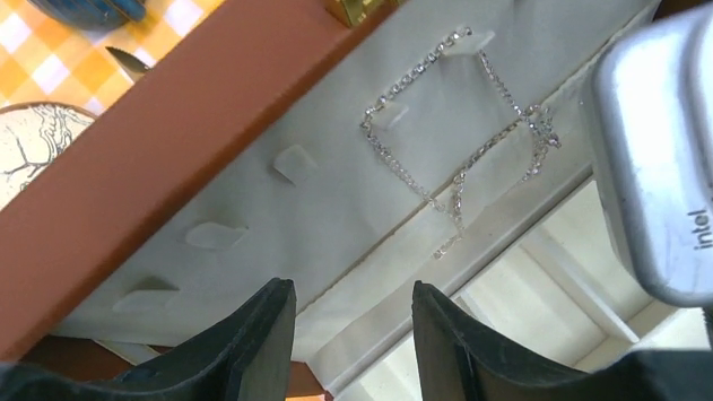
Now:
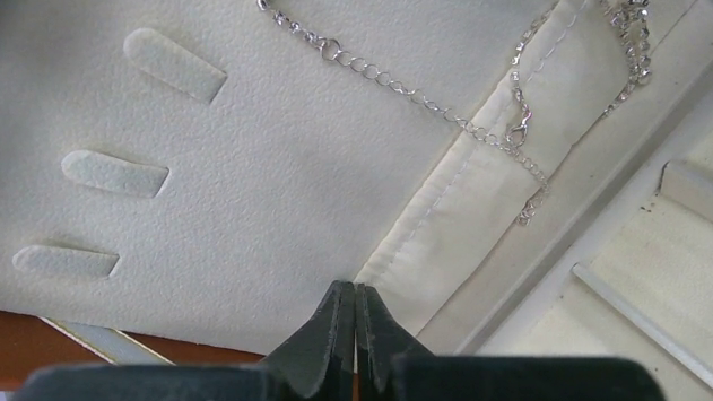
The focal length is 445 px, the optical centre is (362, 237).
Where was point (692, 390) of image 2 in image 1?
hidden
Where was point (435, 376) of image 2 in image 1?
on the gripper
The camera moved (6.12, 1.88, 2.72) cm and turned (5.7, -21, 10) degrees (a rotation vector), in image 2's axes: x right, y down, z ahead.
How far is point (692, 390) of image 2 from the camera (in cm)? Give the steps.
In image 1: hidden, so can't triangulate
Depth ≈ 17.3 cm
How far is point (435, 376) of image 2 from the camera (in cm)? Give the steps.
In image 1: it moves with the camera, so can't triangulate
Depth ≈ 3.4 cm
